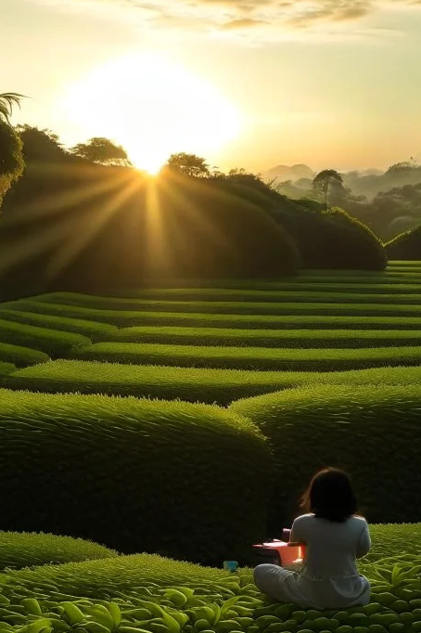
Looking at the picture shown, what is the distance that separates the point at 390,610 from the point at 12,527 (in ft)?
18.1

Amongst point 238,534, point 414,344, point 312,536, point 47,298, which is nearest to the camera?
point 312,536

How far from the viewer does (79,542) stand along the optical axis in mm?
9362

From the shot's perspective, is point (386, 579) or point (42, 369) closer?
point (386, 579)

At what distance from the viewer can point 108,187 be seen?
110ft

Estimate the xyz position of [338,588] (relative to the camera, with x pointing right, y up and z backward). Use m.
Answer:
(0.80, -1.72, -6.02)

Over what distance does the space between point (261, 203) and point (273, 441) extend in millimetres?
28160

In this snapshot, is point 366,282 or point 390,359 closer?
point 390,359

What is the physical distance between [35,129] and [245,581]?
2883cm

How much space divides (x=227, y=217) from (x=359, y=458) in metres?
24.5

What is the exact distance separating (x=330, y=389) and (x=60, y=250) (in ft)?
61.0

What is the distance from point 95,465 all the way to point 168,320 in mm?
14173

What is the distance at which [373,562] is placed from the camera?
25.1 feet

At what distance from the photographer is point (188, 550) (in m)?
10.8

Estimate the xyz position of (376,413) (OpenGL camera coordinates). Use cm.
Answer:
(211, -123, -1226)

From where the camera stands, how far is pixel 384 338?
2238cm

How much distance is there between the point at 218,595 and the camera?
6.79m

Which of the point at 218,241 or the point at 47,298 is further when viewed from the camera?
the point at 218,241

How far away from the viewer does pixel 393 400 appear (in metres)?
12.5

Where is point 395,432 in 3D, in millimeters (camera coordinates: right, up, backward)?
(2309, -1449, -12021)

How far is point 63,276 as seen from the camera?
3121 cm

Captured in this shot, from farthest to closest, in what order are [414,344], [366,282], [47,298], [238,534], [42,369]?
[366,282] → [47,298] → [414,344] → [42,369] → [238,534]

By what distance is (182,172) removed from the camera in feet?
138
